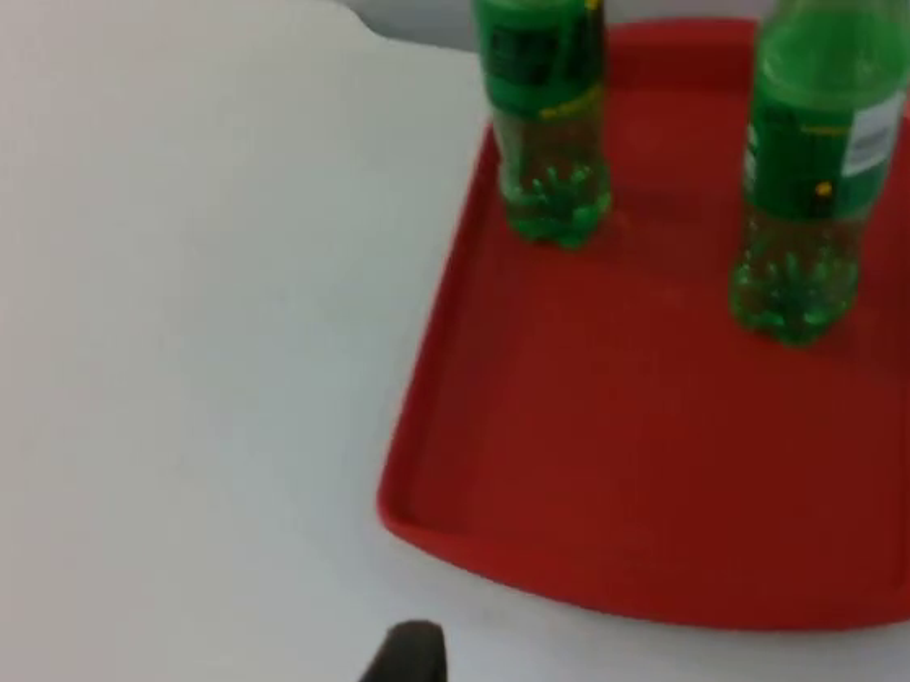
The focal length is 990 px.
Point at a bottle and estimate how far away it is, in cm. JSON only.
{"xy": [839, 57], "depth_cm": 38.5}
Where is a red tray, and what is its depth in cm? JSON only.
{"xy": [611, 451], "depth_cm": 49.6}
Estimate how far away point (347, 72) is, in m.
0.691
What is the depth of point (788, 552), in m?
0.455
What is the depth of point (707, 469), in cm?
48.4
